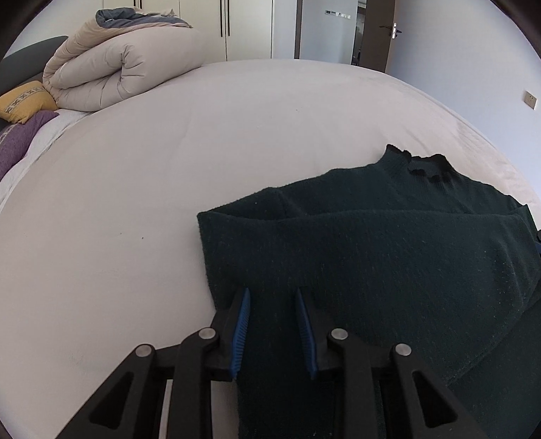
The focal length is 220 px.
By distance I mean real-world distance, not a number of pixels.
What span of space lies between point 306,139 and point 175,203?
153mm

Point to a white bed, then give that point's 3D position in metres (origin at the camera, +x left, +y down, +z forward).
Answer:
(165, 170), at (0.103, -0.050, 0.191)

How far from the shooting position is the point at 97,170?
0.209 meters

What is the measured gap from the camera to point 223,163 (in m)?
0.195

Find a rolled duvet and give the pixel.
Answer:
[119, 65]

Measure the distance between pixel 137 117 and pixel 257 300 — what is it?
418mm

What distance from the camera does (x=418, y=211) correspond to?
136 millimetres

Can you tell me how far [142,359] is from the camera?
52mm

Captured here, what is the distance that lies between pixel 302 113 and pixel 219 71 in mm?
560

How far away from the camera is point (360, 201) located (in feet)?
0.498

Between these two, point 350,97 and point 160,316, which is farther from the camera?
point 350,97

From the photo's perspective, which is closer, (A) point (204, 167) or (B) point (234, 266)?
(B) point (234, 266)

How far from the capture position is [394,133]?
26.4cm

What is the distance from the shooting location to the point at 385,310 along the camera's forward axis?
93 millimetres

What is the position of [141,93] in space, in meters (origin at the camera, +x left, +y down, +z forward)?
(0.443, -0.451, 0.556)

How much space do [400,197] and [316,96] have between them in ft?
0.952

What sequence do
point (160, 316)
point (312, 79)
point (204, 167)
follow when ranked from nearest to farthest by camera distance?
1. point (160, 316)
2. point (204, 167)
3. point (312, 79)

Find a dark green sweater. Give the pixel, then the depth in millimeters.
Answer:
(376, 248), 115 millimeters

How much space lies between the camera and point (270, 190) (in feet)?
0.486

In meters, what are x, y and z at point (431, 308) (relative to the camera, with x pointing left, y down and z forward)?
(-0.093, 0.049, 0.090)
